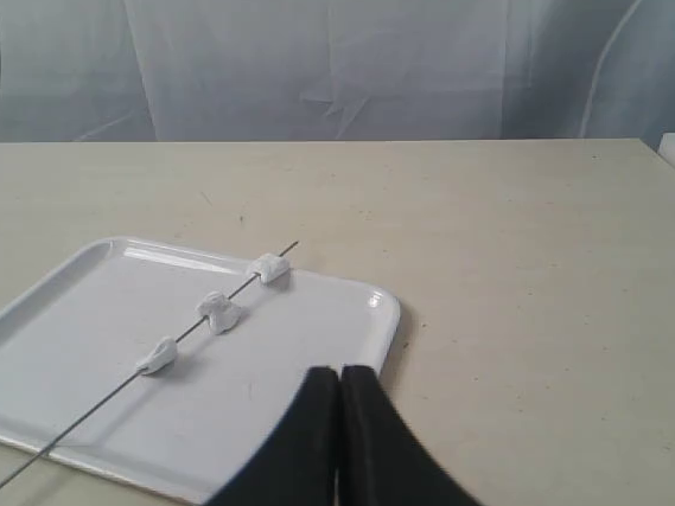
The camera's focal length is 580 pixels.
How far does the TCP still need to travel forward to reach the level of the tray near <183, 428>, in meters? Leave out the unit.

0.175

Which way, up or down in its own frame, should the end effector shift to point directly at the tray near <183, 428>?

down

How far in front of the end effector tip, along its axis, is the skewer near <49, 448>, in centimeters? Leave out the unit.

15.9

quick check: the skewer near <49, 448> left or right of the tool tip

left

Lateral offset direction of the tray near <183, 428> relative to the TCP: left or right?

left

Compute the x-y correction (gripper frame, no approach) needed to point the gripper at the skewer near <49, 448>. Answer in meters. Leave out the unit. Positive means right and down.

-0.154, 0.136

